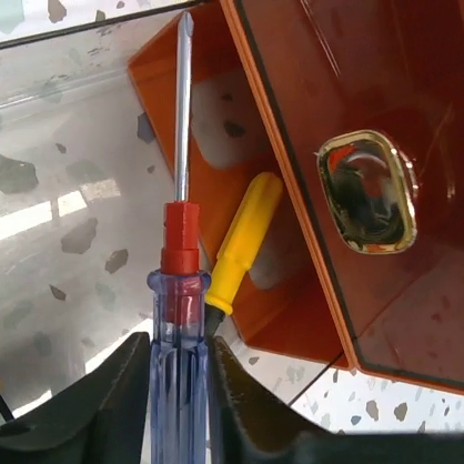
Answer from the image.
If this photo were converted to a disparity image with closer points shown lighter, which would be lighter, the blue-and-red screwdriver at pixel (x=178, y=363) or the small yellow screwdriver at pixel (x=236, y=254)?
the blue-and-red screwdriver
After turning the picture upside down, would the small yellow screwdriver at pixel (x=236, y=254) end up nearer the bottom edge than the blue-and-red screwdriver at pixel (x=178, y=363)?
yes
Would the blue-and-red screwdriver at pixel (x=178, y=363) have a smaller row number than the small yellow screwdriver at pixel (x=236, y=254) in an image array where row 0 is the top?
no
